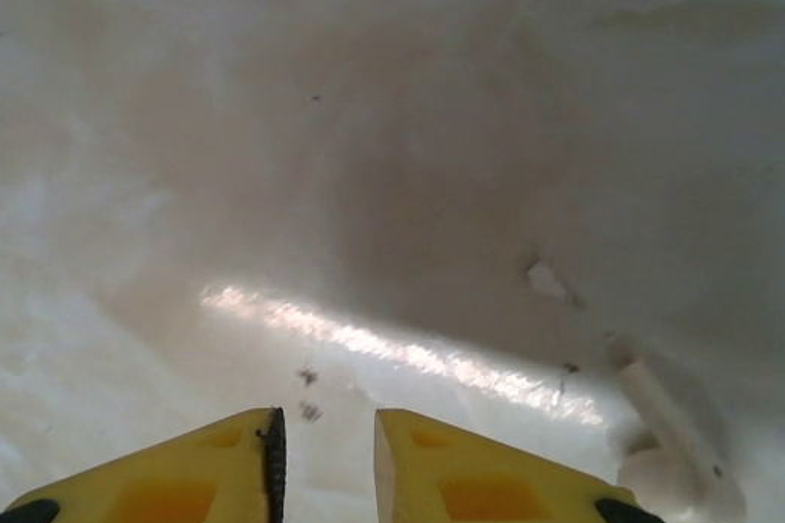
For the TCP to aim directly at the earbud at (666, 438), the required in-plane correction is 6 centimeters to the right and 1 centimeter down.
